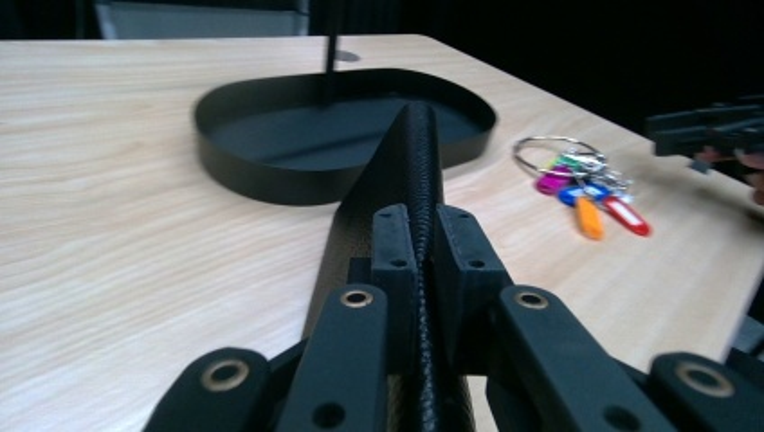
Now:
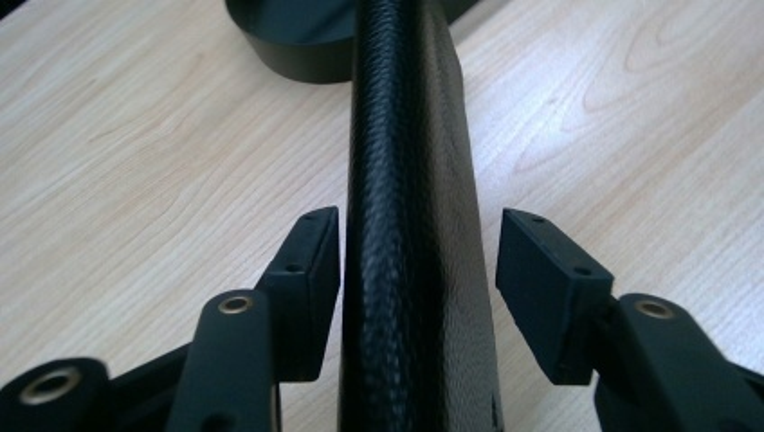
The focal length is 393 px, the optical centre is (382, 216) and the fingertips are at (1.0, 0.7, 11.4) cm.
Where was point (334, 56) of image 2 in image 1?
[276, 179]
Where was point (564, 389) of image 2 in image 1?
out of view
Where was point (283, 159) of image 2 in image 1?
[197, 244]
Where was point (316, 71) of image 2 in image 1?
[254, 186]
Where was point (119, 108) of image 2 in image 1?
[21, 154]
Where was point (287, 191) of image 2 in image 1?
[192, 271]
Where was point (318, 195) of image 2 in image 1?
[224, 281]
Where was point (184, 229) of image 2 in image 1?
[52, 279]
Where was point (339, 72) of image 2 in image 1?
[275, 194]
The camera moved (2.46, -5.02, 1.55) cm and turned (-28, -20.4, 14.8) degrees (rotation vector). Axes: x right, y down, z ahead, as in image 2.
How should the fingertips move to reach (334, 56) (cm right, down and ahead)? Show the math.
In image 1: (276, 179)
Lens distortion: small
Without the rotation = (276, 179) rotated by (28, 20.4, -14.8) degrees = (380, -21)
Parallax in y = -21 - 56 = -77 px
Pixels from centre = -21 - 216 = -237 px
Depth = (focal length · move down - pixels from centre · move ahead) / parallax = (393 · (-5.02) - (-237) · 1.55) / (-77) = (-1972.86 - (-367.35)) / (-77) = -1605.51 / (-77) = 20.9 cm
Right of the camera = (x - centre x) · depth / focal length = (334 - 382) · 20.9 / 393 = -2.6 cm
Down from the camera = (y - centre y) · depth / focal length = (56 - 216) · 20.9 / 393 = -8.5 cm
Offset = (right, down, depth) - fingertips = (-2.6, -8.5, 20.9) - (1.0, 0.7, 11.4) = (-3.6, -9.2, 9.5) cm
Between the fingers? no
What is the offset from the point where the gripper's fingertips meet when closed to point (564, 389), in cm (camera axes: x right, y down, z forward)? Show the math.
In image 1: out of view, so can't triangulate
Depth by eye ≈ 14.4 cm
Right of the camera = (x - centre x) · depth / focal length = (564 - 382) · 14.4 / 393 = 6.7 cm
Down from the camera = (y - centre y) · depth / focal length = (389 - 216) · 14.4 / 393 = 6.3 cm
Offset = (right, down, depth) - fingertips = (6.7, 6.3, 14.4) - (1.0, 0.7, 11.4) = (5.7, 5.6, 3.0) cm
Between the fingers? no
